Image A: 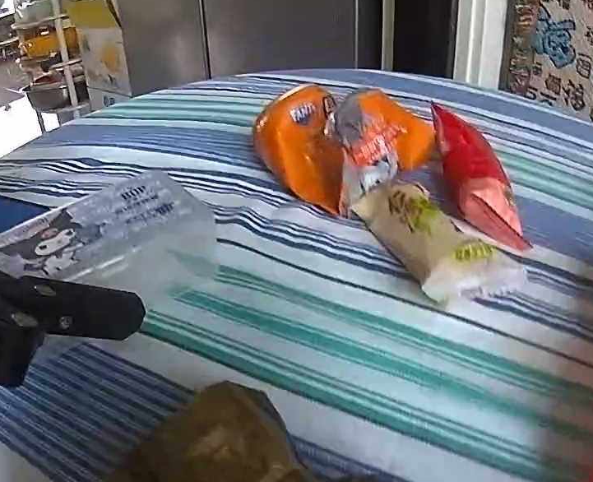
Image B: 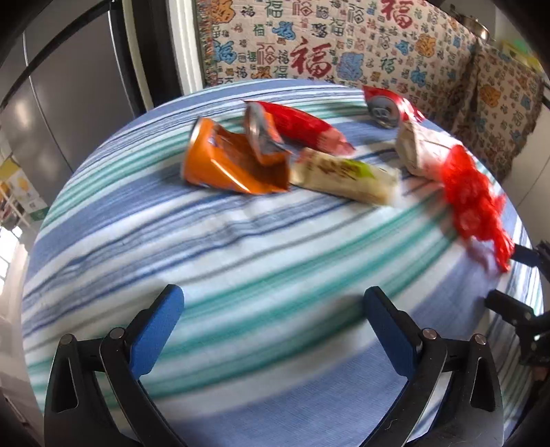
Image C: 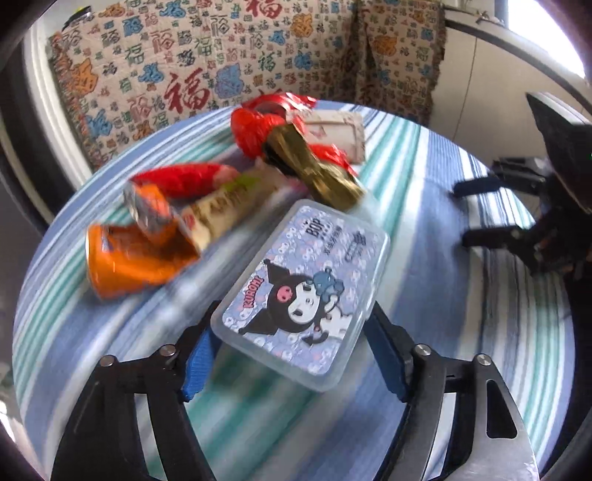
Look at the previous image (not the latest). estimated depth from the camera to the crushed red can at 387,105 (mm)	205
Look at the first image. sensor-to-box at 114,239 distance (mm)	181
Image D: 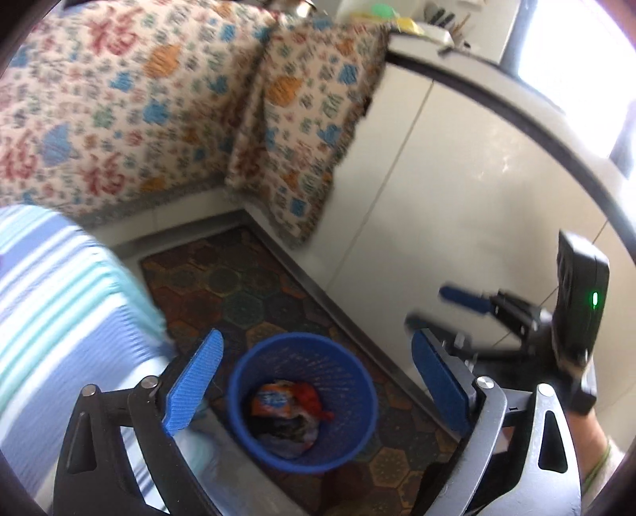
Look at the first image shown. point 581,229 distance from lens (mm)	249
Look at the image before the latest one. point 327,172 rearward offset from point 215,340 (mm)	35
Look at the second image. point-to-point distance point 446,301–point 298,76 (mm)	617
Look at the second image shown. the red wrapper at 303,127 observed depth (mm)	179
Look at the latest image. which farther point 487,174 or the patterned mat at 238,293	patterned mat at 238,293
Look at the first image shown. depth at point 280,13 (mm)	832
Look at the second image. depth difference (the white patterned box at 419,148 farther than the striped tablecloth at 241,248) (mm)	32
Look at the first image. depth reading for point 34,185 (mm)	299
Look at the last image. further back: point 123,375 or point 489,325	point 489,325
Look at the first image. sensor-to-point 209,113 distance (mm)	381
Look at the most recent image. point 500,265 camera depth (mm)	369
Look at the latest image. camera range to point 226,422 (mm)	480
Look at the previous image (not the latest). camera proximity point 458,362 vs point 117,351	point 458,362
